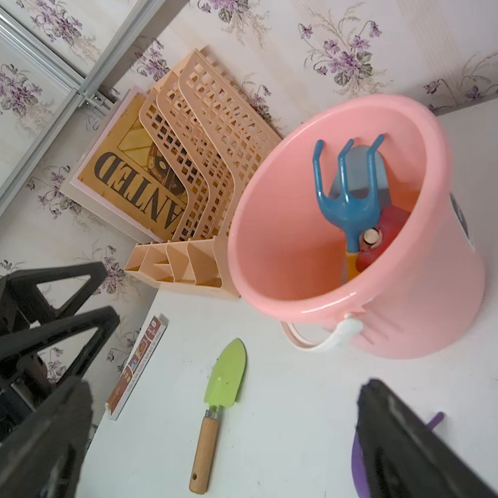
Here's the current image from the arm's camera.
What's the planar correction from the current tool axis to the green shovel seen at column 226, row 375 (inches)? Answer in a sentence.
In the end effector's frame, pointing the fingers straight at the green shovel seen at column 226, row 375 calls for a shift of 0.5 in to the right and 13.7 in down.
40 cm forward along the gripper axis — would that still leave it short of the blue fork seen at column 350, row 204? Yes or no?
no
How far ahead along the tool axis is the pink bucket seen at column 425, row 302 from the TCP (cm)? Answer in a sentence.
The approach-axis offset between the TCP and the pink bucket seen at column 425, row 302 is 14.8 cm.
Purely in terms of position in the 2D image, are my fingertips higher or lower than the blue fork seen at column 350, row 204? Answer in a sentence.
The fingertips are lower in the 2D image.
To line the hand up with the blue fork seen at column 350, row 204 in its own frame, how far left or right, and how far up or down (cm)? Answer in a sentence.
The in-plane displacement from the gripper axis to the blue fork seen at column 350, row 204 amounts to 13.9 cm to the right and 7.4 cm down.
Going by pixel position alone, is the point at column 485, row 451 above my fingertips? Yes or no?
No.
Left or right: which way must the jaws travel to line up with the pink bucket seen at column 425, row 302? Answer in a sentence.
The pink bucket seen at column 425, row 302 is positioned to the gripper's right.
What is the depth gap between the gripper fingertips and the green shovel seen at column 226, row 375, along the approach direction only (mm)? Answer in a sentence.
The axial distance from the jaws to the green shovel seen at column 226, row 375 is 280 mm.
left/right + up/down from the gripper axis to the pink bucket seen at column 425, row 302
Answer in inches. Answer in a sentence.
To center the pink bucket seen at column 425, row 302 on the tool axis, the gripper moves 6.5 in to the right and 3.9 in down.
